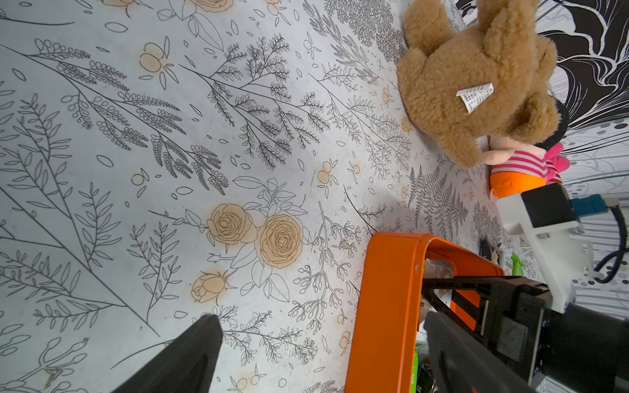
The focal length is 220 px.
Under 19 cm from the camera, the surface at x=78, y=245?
yes

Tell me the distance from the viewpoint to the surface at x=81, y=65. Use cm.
11.8

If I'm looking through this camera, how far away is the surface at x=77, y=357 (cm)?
11.0

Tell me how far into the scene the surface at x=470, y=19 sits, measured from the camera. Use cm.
40.5

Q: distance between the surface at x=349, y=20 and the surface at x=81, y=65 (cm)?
22.6

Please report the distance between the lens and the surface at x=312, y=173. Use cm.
19.6

